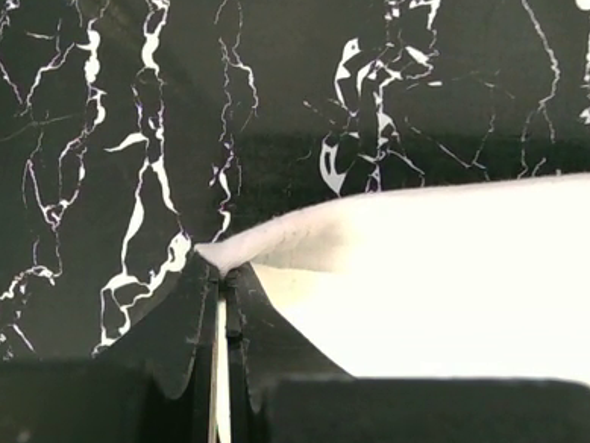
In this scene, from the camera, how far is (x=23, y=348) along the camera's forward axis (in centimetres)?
30.4

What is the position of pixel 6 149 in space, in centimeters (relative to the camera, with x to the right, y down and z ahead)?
(-15.9, -4.0, 31.0)

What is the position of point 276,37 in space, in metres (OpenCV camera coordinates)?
(-0.010, -0.095, 0.302)

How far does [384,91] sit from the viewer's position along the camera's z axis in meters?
0.297

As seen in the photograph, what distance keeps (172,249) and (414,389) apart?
0.897ft

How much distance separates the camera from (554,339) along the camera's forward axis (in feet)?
0.925

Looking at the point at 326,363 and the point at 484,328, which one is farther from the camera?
the point at 484,328

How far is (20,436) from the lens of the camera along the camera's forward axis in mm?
37

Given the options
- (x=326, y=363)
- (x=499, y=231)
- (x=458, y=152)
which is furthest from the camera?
(x=458, y=152)

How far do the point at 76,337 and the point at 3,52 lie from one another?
0.537 feet

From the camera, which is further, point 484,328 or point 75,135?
point 75,135

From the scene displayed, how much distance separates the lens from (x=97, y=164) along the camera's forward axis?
0.306m

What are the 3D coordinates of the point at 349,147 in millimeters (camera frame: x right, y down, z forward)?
(26, -37, 297)

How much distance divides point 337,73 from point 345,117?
0.075ft

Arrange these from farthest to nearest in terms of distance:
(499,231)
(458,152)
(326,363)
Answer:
(458,152) → (499,231) → (326,363)

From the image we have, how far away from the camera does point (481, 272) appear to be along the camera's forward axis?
27.1cm

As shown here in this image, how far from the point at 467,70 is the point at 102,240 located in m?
0.203

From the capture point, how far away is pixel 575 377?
281mm

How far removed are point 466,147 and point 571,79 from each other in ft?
0.190

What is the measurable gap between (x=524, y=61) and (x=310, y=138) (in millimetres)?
108

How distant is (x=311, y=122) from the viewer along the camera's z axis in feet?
0.980

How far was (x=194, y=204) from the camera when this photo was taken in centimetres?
30.1

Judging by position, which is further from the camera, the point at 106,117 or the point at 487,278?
the point at 106,117
